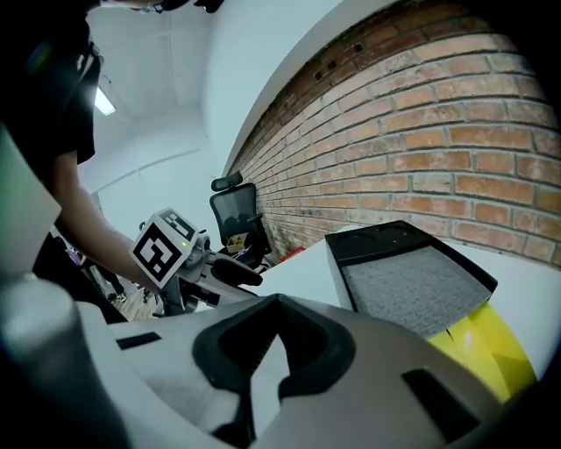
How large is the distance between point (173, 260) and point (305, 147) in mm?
654

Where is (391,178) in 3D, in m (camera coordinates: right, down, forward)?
(0.334, -0.154, 0.318)

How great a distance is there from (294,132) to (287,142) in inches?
3.12

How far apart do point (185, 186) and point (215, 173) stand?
1.878ft

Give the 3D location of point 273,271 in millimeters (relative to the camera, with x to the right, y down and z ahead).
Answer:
(-19, 119, 364)

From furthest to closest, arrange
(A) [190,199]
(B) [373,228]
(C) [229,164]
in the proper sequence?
(A) [190,199], (C) [229,164], (B) [373,228]

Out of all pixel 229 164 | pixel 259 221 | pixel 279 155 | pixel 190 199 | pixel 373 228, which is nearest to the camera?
pixel 373 228

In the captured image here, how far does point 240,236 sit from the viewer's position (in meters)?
1.253

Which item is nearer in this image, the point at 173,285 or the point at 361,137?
the point at 173,285

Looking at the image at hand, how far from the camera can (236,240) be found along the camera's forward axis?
1.233m

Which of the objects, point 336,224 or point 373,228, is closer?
point 373,228

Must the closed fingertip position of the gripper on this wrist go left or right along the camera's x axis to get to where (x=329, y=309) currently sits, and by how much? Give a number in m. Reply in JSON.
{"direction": "right", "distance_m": 0.041}

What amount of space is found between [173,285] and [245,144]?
1309 mm

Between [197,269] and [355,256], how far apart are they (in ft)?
0.785

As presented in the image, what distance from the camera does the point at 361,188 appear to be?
1.376 ft

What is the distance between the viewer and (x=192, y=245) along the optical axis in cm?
14.4

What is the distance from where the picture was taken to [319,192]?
23.77 inches

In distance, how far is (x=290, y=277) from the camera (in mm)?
319

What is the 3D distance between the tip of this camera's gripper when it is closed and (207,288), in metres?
0.089

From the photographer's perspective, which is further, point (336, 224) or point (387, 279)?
point (336, 224)

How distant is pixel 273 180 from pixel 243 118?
1.499ft

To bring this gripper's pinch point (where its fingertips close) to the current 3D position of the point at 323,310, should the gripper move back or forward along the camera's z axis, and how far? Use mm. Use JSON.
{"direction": "back", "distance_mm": 28}

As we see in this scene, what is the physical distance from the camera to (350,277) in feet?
0.585

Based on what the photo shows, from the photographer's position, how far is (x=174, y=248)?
122 millimetres

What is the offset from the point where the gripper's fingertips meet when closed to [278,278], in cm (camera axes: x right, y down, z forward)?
(0.1, 7.3, 22.2)

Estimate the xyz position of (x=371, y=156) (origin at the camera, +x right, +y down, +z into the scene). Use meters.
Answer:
(0.289, -0.233, 0.344)

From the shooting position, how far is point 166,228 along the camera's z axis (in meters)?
0.121
